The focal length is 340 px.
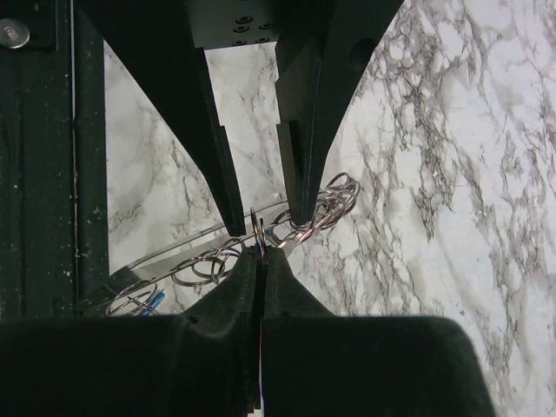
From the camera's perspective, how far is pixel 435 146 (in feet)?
1.500

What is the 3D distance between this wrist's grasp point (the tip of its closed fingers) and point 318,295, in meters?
0.257

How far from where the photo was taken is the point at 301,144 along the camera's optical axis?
0.404 ft

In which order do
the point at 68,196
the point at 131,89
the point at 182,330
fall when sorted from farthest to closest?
the point at 131,89
the point at 68,196
the point at 182,330

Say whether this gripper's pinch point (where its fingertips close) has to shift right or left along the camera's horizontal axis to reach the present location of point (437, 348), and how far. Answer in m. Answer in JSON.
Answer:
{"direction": "right", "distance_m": 0.020}

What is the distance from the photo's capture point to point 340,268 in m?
0.400

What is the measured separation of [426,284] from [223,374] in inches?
16.89

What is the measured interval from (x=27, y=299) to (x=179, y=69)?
332mm

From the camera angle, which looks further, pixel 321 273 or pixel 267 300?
pixel 321 273

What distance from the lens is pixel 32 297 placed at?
0.314m

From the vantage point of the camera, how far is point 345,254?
40.4cm

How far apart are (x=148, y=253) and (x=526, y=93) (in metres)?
0.582

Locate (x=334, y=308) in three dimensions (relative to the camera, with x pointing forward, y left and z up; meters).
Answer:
(0.393, -0.063, -0.113)

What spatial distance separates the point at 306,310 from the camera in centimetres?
7.8

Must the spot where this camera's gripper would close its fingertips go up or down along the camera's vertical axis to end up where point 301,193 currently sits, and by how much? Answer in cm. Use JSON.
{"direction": "up", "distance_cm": 2.7}

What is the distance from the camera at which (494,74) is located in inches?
19.76

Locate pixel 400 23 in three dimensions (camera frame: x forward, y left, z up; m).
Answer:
(0.464, -0.165, 0.257)

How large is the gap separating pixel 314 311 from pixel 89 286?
1.064 ft

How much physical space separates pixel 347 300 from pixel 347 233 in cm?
7.8

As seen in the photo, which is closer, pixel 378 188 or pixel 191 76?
pixel 191 76

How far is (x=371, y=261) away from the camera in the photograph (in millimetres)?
412

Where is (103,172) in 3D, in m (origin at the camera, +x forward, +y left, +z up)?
(0.345, 0.180, 0.039)

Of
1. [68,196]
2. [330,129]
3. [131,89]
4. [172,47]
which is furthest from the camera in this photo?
[131,89]

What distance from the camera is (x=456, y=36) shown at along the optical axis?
489mm

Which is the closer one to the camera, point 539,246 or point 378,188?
point 378,188

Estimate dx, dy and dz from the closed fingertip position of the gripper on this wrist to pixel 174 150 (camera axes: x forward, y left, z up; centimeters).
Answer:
(21.4, 10.8, 8.4)

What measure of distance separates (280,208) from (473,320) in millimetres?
302
